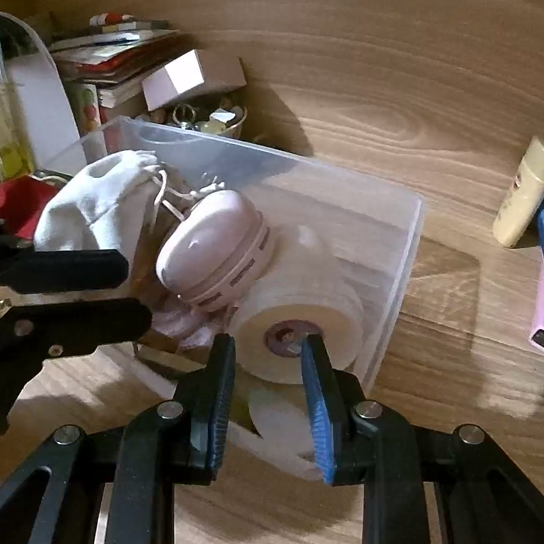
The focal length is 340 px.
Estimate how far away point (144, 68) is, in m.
0.270
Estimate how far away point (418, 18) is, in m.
0.202
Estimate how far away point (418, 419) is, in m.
0.164
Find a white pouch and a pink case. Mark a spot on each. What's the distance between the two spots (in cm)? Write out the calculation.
White pouch: at (99, 210), depth ≈ 14.2 cm
Pink case: at (209, 249), depth ≈ 14.9 cm
Gap in the image plane ≈ 5.5 cm
Depth gap = 14.9 - 14.2 = 0.7 cm
Straight-line distance = √(gap in the image plane² + depth gap²) = √(5.5² + 0.7²) = 5.5 cm
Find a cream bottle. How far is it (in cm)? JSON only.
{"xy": [524, 194], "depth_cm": 21.3}
